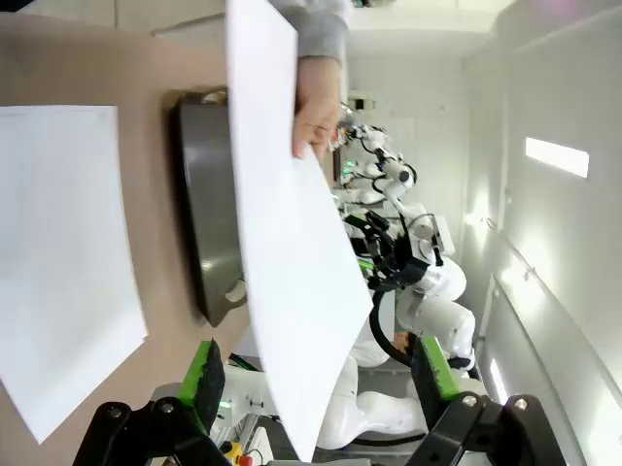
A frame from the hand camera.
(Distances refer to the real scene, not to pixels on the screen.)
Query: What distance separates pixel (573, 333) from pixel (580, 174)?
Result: approx. 1221 mm
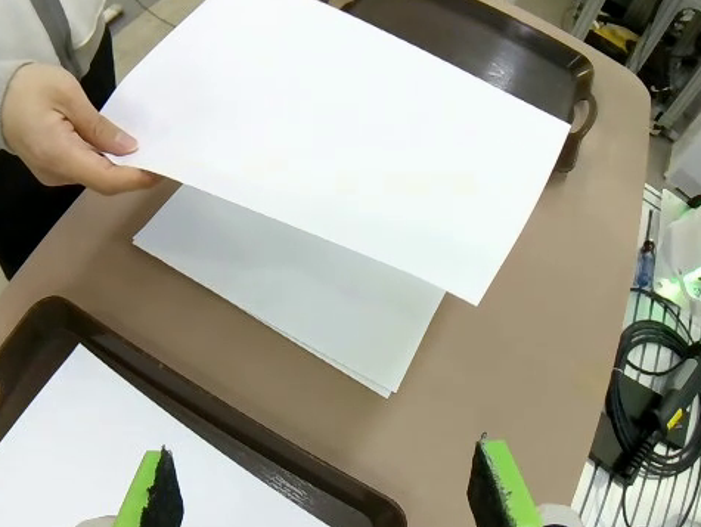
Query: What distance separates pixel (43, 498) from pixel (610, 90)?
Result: approx. 938 mm
